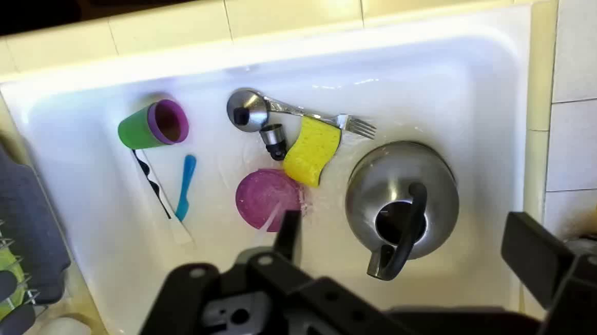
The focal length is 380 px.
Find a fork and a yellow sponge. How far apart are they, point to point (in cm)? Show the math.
Fork: at (354, 124), depth ≈ 63.5 cm
Yellow sponge: at (312, 150), depth ≈ 65.5 cm
Difference across the image ≈ 8.4 cm
Depth difference = 65.5 − 63.5 = 2.0 cm
Distance = √(difference across the image² + depth difference²) = √(8.4² + 2.0²) = 8.6 cm
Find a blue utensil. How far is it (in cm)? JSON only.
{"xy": [186, 187], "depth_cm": 74.2}
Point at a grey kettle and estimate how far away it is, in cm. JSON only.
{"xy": [403, 199], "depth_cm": 55.0}
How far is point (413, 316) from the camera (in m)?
0.095
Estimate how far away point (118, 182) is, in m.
0.730
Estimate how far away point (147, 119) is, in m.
0.622
